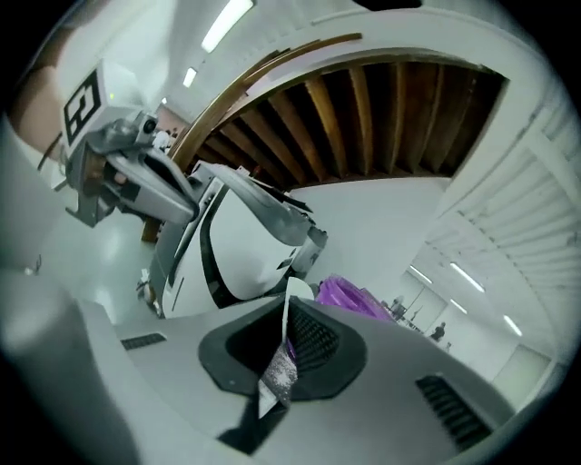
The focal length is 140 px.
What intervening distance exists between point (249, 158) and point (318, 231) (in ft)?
4.000

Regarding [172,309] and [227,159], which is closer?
[172,309]

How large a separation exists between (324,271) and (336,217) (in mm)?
685

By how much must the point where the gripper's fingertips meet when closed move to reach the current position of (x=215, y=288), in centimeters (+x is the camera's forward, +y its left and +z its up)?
(34.3, 27.5, -16.4)

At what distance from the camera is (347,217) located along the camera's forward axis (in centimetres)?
157.3

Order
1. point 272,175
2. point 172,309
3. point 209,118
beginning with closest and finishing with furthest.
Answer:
point 172,309 < point 209,118 < point 272,175

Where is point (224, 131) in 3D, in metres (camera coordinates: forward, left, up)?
(1.001, 0.598, 0.889)

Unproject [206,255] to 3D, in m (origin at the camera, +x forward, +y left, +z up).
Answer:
(0.456, 0.314, -0.094)

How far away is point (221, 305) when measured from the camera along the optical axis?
0.459m

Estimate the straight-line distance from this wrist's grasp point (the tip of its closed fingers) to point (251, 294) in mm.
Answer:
493

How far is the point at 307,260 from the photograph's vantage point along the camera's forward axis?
1.181 metres

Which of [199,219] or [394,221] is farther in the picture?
[394,221]

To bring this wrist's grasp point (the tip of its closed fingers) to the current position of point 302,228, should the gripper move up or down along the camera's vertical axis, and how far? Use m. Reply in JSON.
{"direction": "up", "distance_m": 0.061}

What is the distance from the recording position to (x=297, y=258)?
3.655 feet

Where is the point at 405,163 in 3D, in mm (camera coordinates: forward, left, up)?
(1154, -1248, 736)

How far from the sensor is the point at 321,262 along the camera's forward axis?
1.679 metres

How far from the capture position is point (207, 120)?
2.844 ft

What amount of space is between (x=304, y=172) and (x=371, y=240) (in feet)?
3.937

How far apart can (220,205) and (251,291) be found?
0.360 metres

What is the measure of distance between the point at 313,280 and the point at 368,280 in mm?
675

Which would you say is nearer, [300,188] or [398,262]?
[398,262]

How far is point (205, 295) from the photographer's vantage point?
445 millimetres

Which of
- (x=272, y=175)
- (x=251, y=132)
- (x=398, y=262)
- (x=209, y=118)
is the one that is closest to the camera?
(x=209, y=118)

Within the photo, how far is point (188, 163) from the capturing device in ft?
3.215

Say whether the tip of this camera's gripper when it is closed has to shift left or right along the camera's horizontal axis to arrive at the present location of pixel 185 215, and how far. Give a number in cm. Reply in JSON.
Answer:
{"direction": "left", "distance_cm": 9.7}

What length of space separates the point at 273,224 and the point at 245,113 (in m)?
1.029

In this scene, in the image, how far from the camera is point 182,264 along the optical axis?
0.471 metres
